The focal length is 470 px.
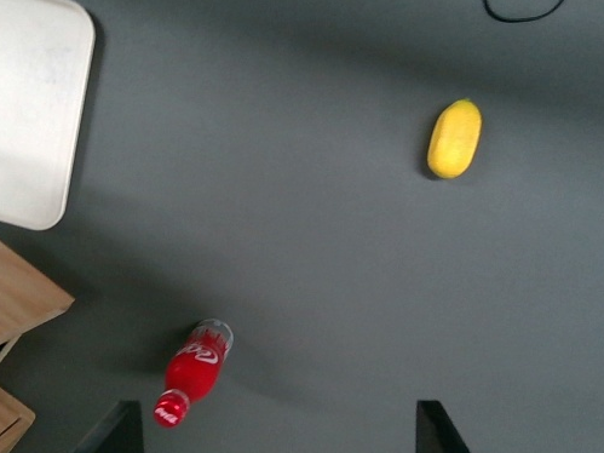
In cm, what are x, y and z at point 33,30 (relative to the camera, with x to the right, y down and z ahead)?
(-31.1, -22.6, 54.8)

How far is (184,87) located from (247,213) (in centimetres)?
16.5

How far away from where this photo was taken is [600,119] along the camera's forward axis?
22.08 inches

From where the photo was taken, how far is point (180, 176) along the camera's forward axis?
1.874 ft

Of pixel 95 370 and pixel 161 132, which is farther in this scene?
pixel 95 370

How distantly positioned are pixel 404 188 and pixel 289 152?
147 mm

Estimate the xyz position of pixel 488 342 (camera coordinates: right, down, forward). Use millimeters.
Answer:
(243, 151, 599)

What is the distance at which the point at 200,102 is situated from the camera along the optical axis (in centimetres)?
55.9

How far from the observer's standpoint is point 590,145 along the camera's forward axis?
22.25 inches

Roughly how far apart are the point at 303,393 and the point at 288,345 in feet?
0.228

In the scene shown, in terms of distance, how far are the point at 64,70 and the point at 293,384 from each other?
478 mm

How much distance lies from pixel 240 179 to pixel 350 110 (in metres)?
0.155

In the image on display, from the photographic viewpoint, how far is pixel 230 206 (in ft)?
1.890

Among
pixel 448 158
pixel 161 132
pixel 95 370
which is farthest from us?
pixel 95 370

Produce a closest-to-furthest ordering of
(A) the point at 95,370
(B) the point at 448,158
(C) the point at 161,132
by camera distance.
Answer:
(B) the point at 448,158
(C) the point at 161,132
(A) the point at 95,370

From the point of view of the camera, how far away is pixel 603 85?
1.824 ft

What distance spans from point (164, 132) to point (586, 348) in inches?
23.81

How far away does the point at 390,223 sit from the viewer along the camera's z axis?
1.897ft

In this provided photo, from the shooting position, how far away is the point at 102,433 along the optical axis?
0.117 metres

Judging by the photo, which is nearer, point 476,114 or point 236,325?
point 476,114

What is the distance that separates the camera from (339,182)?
0.571 metres

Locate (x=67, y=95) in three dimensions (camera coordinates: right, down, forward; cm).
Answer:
(-27.8, -15.5, 55.8)
